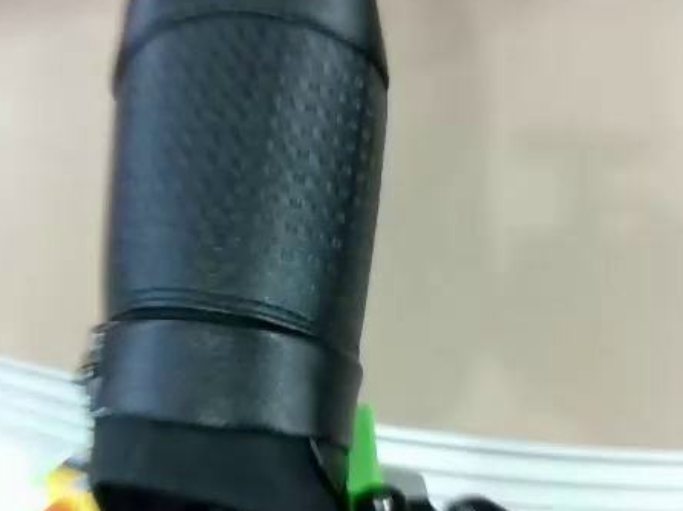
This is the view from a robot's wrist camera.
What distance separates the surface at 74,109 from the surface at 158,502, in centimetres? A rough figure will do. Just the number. 40
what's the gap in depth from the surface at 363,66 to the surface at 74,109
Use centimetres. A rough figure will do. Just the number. 29
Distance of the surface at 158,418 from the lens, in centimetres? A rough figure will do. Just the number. 10
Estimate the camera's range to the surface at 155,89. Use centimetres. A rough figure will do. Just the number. 11
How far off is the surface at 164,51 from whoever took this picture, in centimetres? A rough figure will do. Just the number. 11
